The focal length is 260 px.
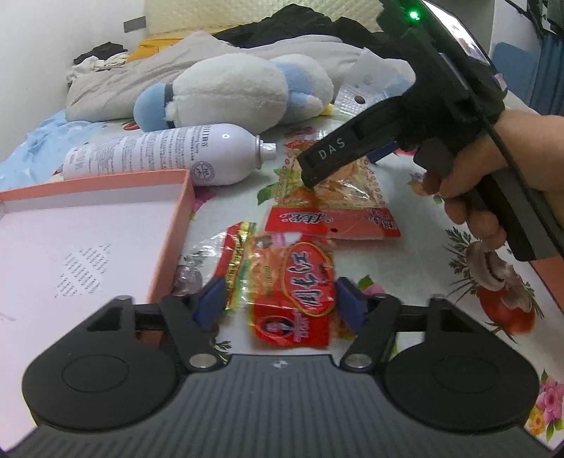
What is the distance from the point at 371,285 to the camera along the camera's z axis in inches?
6.60

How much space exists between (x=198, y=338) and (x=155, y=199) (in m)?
0.185

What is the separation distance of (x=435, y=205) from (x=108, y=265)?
29.8 cm

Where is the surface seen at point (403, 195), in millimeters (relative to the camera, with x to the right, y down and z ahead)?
(120, -26, 241)

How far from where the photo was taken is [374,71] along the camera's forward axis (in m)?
0.367

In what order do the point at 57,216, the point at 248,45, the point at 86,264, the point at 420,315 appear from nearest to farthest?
the point at 420,315, the point at 86,264, the point at 57,216, the point at 248,45

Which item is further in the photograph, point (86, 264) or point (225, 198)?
point (225, 198)

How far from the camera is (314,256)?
164 mm

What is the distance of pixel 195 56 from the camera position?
56.9 centimetres

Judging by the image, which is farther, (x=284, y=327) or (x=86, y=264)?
(x=86, y=264)

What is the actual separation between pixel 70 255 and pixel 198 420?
0.700 feet

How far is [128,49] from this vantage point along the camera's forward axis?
51.98 inches

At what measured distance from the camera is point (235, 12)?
1233 mm

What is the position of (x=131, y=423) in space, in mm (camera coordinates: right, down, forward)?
(-31, 41, 35)

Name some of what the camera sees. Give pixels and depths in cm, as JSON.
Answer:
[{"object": "white spray can", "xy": [169, 155], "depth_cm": 21.0}, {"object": "white-and-blue plush toy", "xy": [239, 92], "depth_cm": 23.0}, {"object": "red strip", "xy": [352, 223], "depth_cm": 19.9}, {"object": "red snack packet", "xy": [294, 288], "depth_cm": 14.5}, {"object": "open orange box", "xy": [88, 225], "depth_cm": 19.9}]

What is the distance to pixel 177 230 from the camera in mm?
180

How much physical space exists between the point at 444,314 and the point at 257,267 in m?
0.105

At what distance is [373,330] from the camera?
71mm
